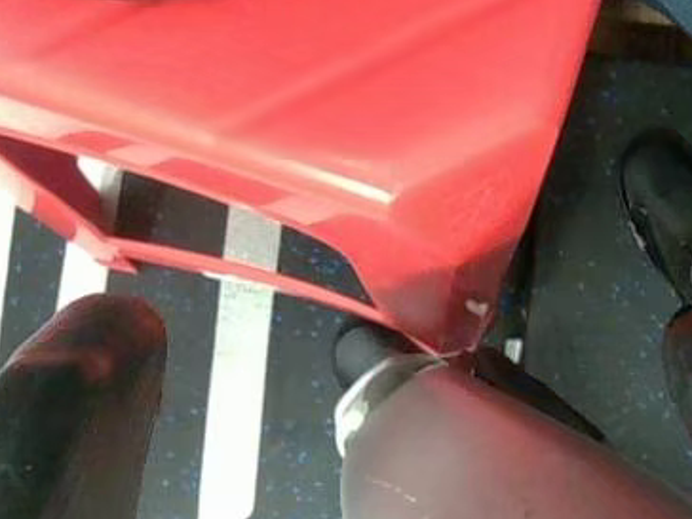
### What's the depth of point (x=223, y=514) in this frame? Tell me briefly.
Somewhere near 631 mm.

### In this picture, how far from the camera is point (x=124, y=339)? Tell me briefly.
Around 83 mm.

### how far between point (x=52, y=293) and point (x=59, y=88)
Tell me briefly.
Around 447 mm.

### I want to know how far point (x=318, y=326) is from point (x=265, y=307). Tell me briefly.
roughly 46 mm

